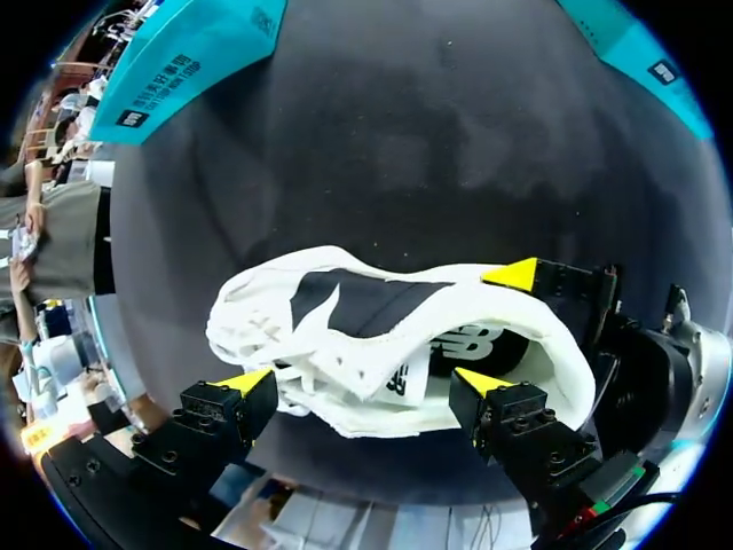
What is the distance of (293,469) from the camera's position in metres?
0.30

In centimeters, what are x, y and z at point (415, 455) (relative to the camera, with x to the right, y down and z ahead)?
(6.0, 20.8, 23.0)

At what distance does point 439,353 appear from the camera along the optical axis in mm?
154

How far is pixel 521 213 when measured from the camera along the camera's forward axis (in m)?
0.16

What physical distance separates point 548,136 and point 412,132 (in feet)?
0.41

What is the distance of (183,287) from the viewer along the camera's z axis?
274 mm

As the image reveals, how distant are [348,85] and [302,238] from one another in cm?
15.6

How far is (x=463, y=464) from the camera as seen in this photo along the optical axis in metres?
0.22

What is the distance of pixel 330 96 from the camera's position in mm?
179

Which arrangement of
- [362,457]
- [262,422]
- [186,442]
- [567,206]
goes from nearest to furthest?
[186,442], [262,422], [567,206], [362,457]

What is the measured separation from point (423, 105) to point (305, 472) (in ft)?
1.63

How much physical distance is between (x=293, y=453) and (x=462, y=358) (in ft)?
0.98

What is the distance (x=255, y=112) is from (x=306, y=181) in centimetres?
11.6

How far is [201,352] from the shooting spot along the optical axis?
291 millimetres

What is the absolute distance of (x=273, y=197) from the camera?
21.2cm

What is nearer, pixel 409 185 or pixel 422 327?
pixel 422 327

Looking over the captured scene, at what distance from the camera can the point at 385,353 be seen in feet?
0.35

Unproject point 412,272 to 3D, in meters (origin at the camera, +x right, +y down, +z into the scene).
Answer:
(0.039, -0.007, 0.193)

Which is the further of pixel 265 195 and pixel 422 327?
pixel 265 195

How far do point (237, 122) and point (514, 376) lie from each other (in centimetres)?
36.1

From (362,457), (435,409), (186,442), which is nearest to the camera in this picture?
(186,442)

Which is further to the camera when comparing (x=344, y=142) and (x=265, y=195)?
(x=265, y=195)

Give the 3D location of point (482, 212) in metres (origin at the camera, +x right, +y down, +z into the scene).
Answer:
(0.093, -0.054, 0.170)
